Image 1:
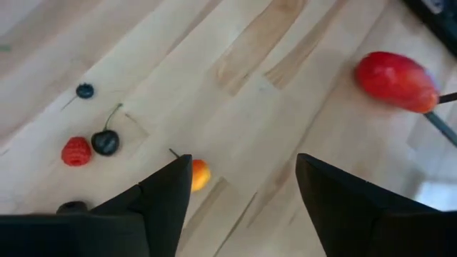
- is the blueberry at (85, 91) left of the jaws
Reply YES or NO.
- YES
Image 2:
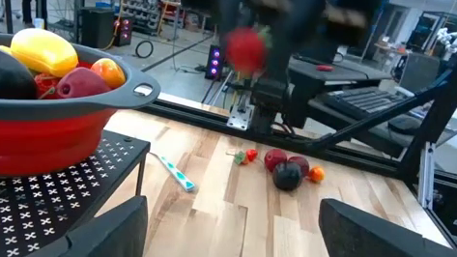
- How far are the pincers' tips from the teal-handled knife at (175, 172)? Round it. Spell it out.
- thirty-four centimetres
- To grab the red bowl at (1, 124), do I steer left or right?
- left
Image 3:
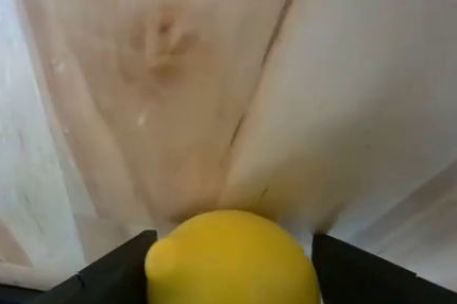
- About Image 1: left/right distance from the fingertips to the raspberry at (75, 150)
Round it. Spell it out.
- left: fourteen centimetres
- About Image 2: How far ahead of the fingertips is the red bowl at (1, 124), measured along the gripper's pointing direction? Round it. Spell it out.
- eight centimetres
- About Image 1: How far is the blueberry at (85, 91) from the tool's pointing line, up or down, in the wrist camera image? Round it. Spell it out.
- up: one centimetre
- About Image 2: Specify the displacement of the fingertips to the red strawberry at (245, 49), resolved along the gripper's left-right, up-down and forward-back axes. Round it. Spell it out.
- right: two centimetres, up: five centimetres and forward: fourteen centimetres
